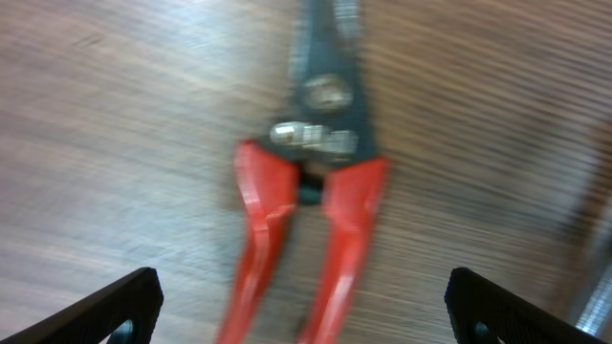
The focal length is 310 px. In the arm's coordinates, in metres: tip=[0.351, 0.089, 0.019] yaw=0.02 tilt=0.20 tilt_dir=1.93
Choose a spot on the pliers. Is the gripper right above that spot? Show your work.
Pliers: at (321, 138)
Going straight down, the gripper lands at: (310, 235)
Error right in the image: about 0.004 m
Error up in the image: about 0.041 m
Image right, in the arm's axes = (cos(yaw), sin(yaw)) = (cos(0.02), sin(0.02)) = (1.000, 0.020)
Image up, in the arm's axes = (-sin(yaw), cos(yaw)) = (-0.020, 1.000)
Move = error right * image right + error up * image up = 0.004 * (1.000, 0.020) + 0.041 * (-0.020, 1.000) = (0.003, 0.041) m
Goal = tip + move = (0.351, 0.089) + (0.003, 0.041) = (0.354, 0.130) m
Length of the move = sqrt(0.003^2 + 0.041^2) = 0.041 m
Lined up (within 0.02 m)? 0.041 >= 0.02, so no
